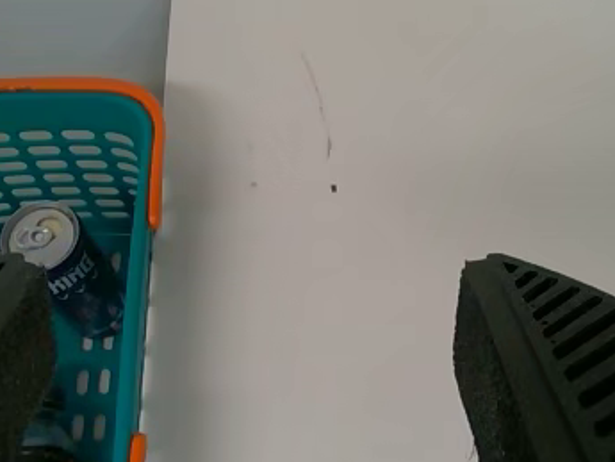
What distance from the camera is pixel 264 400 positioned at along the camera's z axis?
43.7 centimetres

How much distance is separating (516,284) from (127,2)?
1.946 ft

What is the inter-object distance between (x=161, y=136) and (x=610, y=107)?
13.22 inches

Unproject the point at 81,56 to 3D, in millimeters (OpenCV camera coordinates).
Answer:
(-225, -174, 684)

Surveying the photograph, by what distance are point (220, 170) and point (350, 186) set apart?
9.6 centimetres

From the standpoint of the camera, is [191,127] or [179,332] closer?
[179,332]

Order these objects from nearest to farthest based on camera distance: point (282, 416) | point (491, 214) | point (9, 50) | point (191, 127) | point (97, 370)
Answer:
point (282, 416), point (491, 214), point (191, 127), point (97, 370), point (9, 50)

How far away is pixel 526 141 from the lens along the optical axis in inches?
20.26

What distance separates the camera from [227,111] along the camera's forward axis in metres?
0.531

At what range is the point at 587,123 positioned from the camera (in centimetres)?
52.1

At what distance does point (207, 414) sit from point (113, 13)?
1.289ft

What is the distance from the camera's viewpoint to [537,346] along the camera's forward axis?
3.69 inches

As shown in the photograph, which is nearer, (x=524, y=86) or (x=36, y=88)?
(x=36, y=88)

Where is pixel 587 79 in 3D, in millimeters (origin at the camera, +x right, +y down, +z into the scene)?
(218, -118, 538)

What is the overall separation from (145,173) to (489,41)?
0.981 ft

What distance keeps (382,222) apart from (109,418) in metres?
0.281

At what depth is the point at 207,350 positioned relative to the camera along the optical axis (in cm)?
45.1

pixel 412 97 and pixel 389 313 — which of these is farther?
pixel 412 97

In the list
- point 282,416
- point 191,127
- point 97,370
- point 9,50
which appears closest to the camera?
point 282,416

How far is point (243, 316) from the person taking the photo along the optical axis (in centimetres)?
46.1

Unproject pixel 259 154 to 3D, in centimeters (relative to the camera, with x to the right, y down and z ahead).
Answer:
(-3.6, -5.7, 51.4)

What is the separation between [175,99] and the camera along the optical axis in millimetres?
537

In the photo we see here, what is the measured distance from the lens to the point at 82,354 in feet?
1.960
